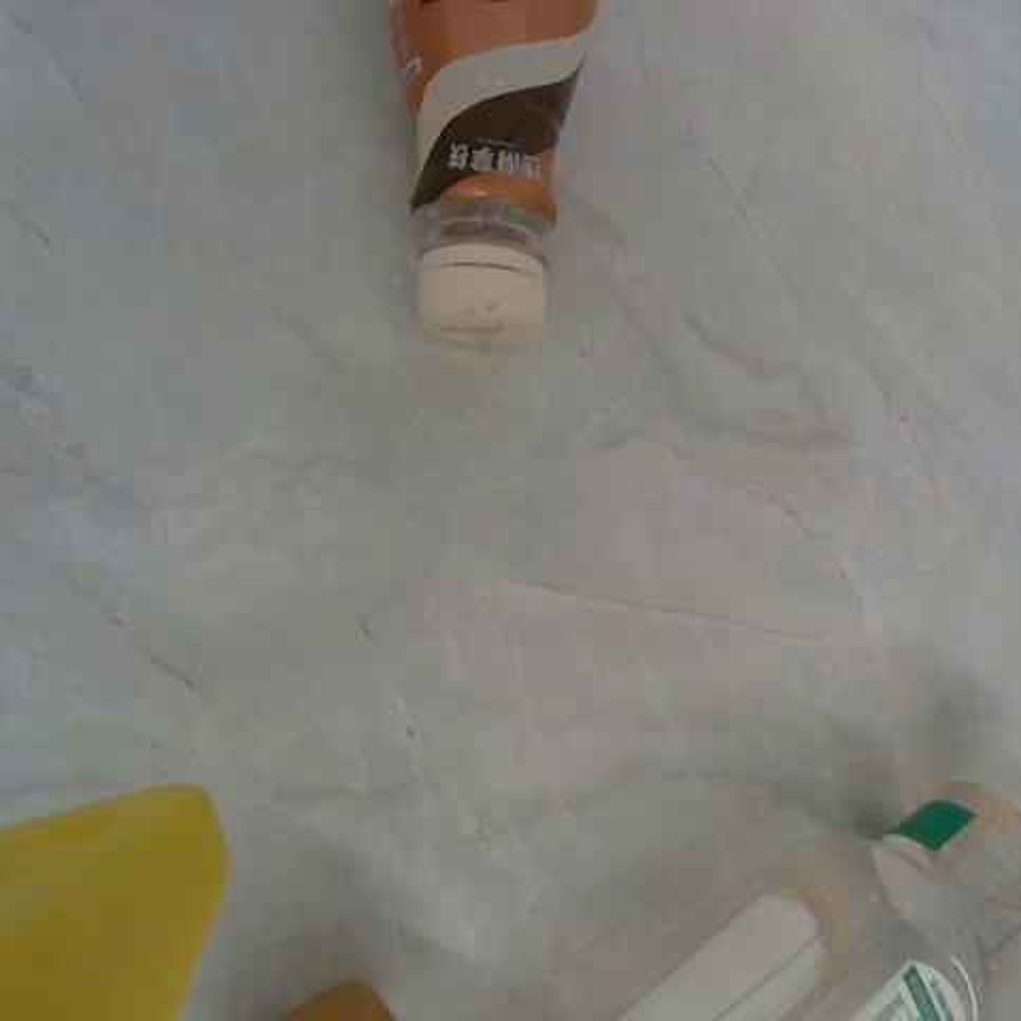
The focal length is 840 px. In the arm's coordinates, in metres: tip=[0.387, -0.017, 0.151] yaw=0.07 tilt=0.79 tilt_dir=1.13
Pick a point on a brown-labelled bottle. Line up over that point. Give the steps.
Brown-labelled bottle: pixel (486, 128)
Going straight down, the gripper lands at: (401, 757)
Offset right in the image ≈ 0.003 m
Offset up in the image ≈ 0.148 m
Image right, in the arm's axes = (cos(yaw), sin(yaw)) = (cos(0.07), sin(0.07)) = (0.998, 0.070)
Image up, in the arm's axes = (-sin(yaw), cos(yaw)) = (-0.070, 0.998)
Move = offset right × image right + offset up × image up = 0.003 × (0.998, 0.070) + 0.148 × (-0.070, 0.998) = (-0.007, 0.148) m
Goal = tip + move = (0.387, -0.017) + (-0.007, 0.148) = (0.380, 0.131) m
Distance to move = √((-0.007)² + 0.148²) = 0.148 m
Lined up already (within 0.02 m)? 0.148 ≥ 0.02, so no
